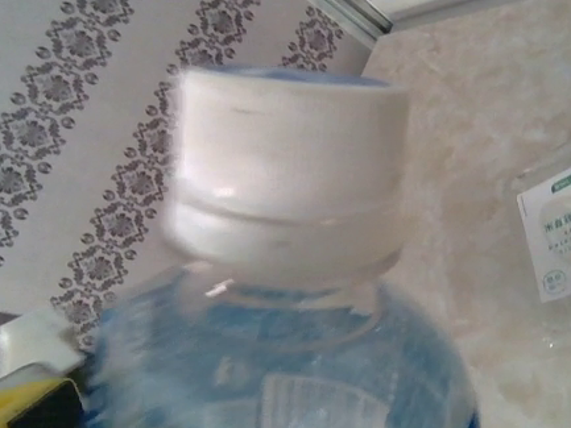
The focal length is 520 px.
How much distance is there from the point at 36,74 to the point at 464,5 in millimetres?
508

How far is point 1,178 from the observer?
61.6cm

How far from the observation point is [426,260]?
1.601 ft

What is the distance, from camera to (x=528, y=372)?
35.7 cm

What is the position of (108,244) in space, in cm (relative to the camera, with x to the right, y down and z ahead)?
(-22.1, 3.8, 67.5)

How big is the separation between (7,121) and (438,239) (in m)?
0.493

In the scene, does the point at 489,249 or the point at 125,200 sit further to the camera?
the point at 125,200

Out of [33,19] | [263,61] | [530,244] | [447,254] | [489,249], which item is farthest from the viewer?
[263,61]

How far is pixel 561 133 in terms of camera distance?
41.4 cm

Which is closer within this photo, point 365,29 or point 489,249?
point 489,249

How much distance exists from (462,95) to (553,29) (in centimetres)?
10.8

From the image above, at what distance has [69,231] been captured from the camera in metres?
0.655

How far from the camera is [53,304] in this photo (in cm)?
65.7

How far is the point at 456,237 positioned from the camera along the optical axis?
466mm

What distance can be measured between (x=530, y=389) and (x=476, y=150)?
231 millimetres

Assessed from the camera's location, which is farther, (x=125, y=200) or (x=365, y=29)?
(x=365, y=29)

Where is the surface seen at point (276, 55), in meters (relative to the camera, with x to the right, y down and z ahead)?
(-0.012, -0.224, 0.736)

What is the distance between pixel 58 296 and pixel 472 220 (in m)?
0.497

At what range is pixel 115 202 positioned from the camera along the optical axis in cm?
67.2

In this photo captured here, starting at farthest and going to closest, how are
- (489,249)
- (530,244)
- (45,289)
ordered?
(45,289) > (489,249) > (530,244)

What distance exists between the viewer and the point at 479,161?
0.480 meters

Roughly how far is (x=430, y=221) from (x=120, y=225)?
0.392m

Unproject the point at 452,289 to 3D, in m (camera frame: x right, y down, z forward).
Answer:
(0.148, 0.066, 0.447)
